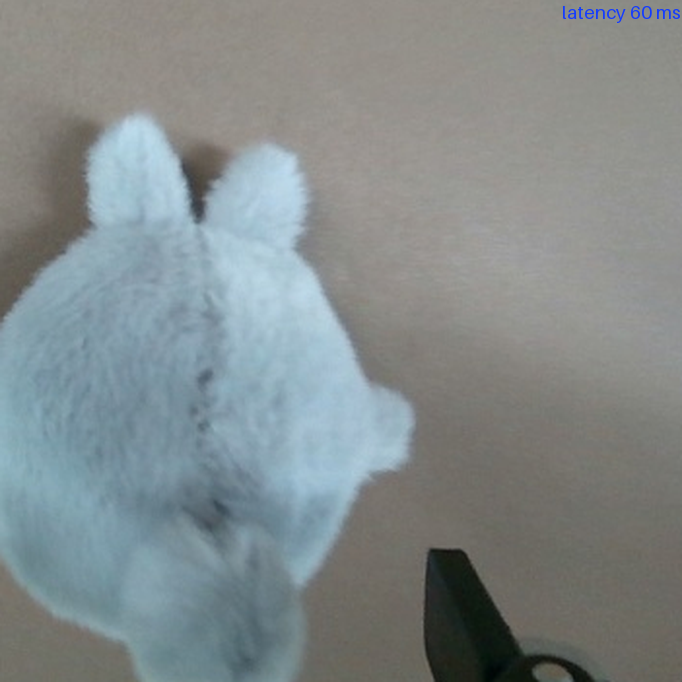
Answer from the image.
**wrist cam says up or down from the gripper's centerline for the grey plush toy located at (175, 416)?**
Up.

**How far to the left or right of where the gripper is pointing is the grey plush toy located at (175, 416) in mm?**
Left by 4 mm.

